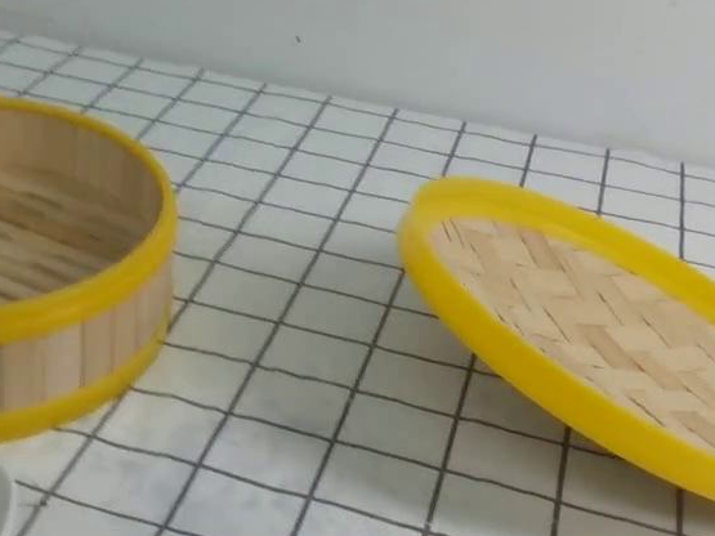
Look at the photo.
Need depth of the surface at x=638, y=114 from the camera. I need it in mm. 805 mm.
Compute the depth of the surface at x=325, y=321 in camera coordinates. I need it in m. 0.585 m.
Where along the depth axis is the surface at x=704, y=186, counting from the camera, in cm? 78.3 cm.
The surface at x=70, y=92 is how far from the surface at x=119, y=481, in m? 0.406 m.
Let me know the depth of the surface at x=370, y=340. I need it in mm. 573 mm.
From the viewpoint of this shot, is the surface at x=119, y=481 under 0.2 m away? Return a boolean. False
